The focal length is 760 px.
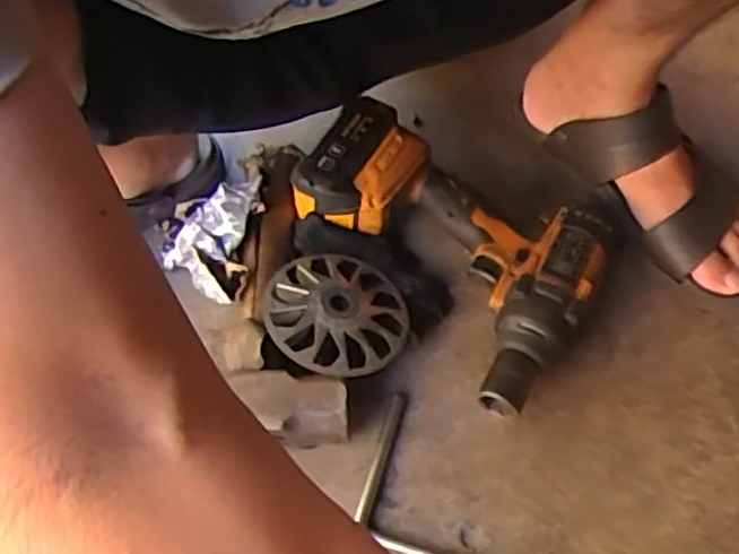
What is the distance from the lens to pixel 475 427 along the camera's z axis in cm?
54.3

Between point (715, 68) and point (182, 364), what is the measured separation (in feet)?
2.346

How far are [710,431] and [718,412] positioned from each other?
1.6cm

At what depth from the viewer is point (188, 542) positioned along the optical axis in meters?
0.177

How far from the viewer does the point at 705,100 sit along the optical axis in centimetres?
73.2

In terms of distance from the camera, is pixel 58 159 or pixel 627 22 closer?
pixel 58 159

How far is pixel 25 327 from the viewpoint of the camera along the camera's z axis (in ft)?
0.571

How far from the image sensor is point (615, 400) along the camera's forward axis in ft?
1.814

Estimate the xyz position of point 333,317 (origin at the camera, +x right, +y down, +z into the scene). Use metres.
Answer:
(-0.025, 0.028, 0.537)

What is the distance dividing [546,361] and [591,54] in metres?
0.228

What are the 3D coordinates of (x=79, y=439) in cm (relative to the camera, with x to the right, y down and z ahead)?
(-7.0, 3.9, 18.3)

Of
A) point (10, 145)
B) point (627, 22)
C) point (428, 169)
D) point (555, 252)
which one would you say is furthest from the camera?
point (428, 169)

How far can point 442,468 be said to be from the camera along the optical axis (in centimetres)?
52.7

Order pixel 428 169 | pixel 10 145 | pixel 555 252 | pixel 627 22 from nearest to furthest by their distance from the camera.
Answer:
pixel 10 145, pixel 627 22, pixel 555 252, pixel 428 169

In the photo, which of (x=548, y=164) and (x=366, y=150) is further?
(x=548, y=164)

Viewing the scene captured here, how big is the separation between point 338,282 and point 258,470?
0.361 meters

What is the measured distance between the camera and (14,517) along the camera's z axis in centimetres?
17.3

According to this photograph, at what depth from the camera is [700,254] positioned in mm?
584

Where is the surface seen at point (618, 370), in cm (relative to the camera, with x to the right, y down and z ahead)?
(18.6, 6.9, 56.6)

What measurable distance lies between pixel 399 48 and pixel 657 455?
0.332m

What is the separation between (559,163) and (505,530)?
1.031 ft

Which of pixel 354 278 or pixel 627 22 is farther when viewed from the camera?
pixel 354 278

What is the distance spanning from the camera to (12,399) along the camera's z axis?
17.6 cm
